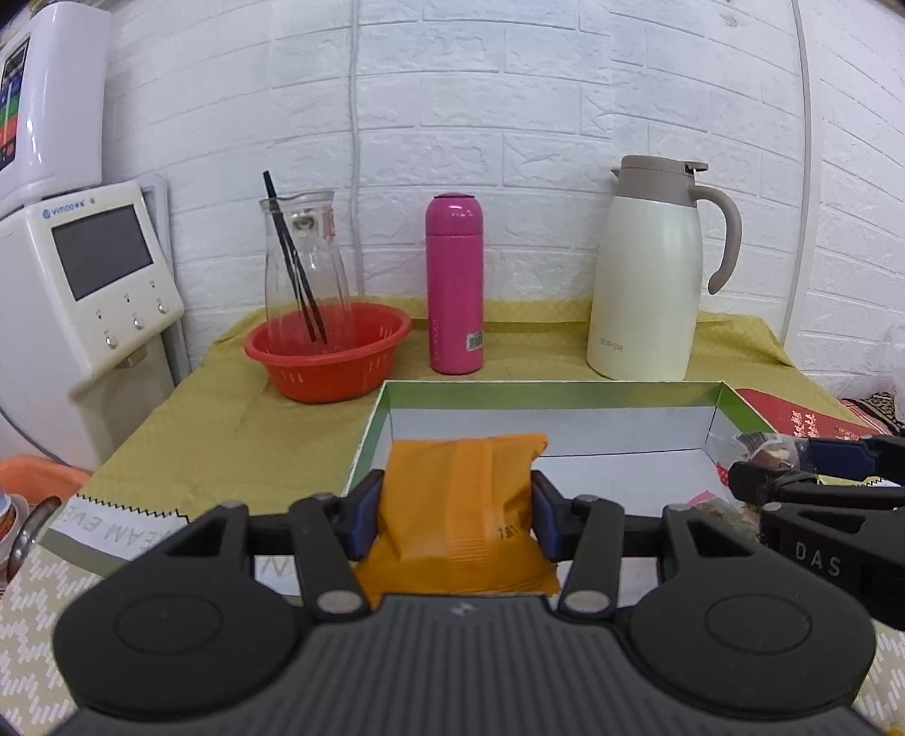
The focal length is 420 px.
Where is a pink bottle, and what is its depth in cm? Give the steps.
Pixel: (456, 283)
Edges: (426, 285), (483, 283)
Apparent size = √((483 - 426)² + (285 - 283)²) = 57 px
Actual size ≈ 6.2 cm
Distance from the camera = focal length · actual size / apparent size = 420 · 6.2 / 57 = 45.7 cm
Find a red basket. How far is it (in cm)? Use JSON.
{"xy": [328, 357], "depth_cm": 36.4}
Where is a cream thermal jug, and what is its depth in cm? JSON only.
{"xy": [651, 278], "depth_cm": 41.0}
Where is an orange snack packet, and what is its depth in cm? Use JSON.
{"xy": [461, 510], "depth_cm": 11.7}
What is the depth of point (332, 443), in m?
0.347
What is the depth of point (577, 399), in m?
0.309
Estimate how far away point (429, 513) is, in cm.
11.8
